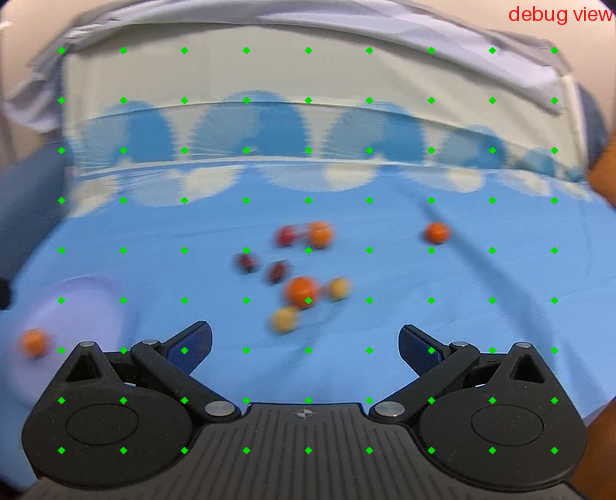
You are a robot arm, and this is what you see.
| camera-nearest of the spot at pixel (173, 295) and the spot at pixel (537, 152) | the spot at pixel (173, 295) |
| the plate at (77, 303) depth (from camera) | 29cm |
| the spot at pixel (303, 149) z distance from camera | 62cm |
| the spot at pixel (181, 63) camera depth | 47cm |
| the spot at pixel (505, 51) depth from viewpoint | 51cm |
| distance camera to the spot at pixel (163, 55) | 46cm |
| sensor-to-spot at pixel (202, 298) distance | 32cm |
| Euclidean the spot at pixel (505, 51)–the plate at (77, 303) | 112cm |
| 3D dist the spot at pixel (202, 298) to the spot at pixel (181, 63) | 51cm |
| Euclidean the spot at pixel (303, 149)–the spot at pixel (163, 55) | 40cm |
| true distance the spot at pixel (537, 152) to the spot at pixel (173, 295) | 103cm |
